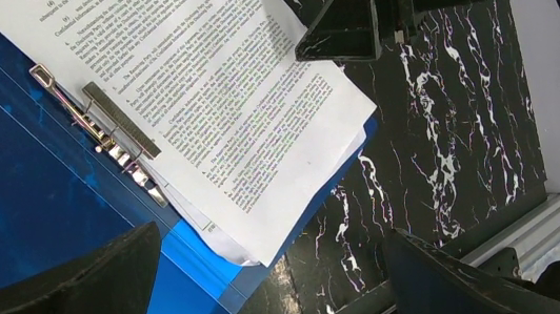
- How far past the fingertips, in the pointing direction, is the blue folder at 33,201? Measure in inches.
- around 3.5 in
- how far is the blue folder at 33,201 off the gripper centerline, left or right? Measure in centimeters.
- left: 16.8 cm
